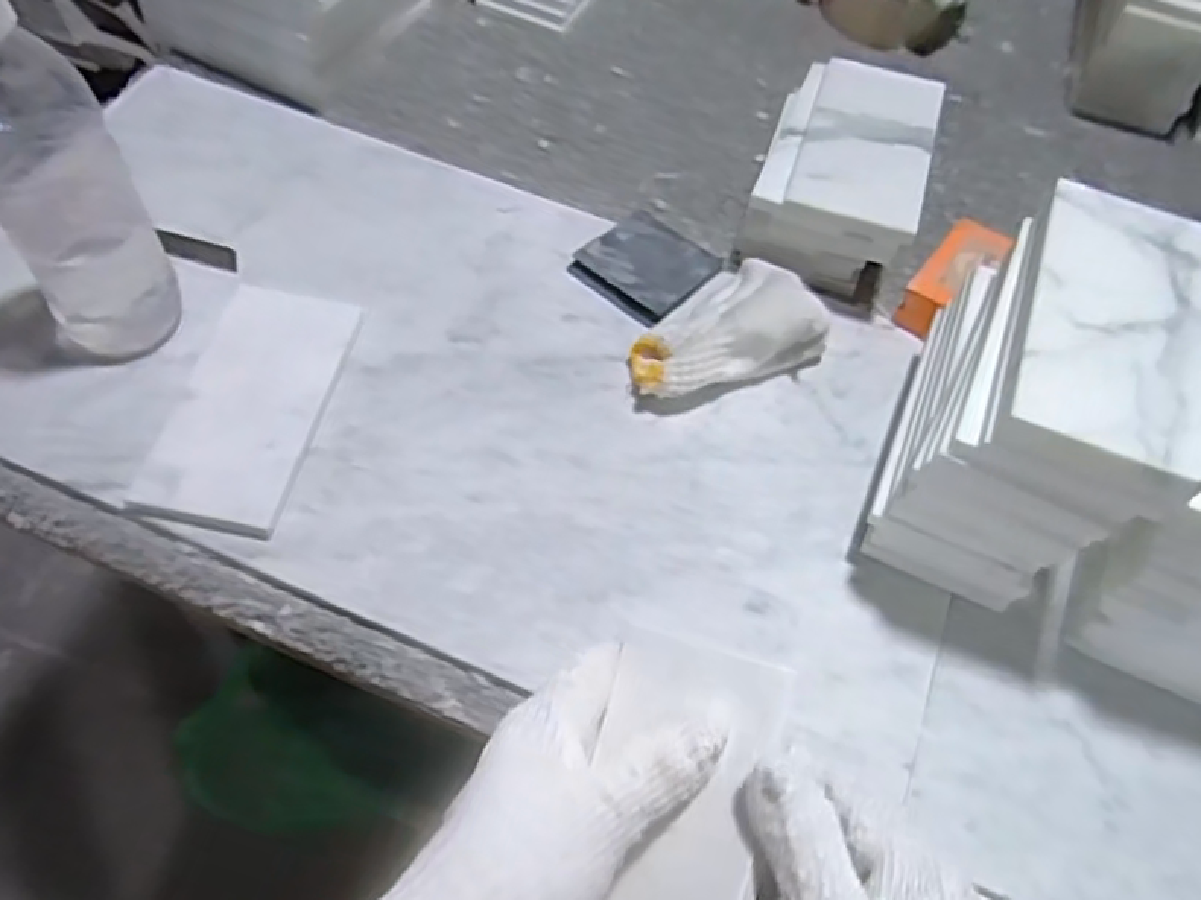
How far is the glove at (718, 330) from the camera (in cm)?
55.1
